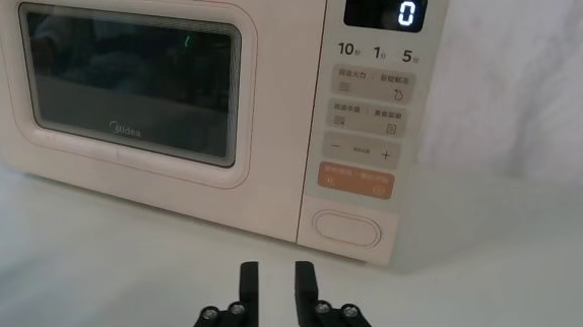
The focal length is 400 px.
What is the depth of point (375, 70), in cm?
28.5
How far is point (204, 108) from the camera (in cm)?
34.6
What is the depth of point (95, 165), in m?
0.40
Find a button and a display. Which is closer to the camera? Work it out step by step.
Button: pixel (355, 231), depth ≈ 33.4 cm
Display: pixel (398, 12), depth ≈ 26.7 cm
Compare the depths: 26.7 < 33.4
Answer: display
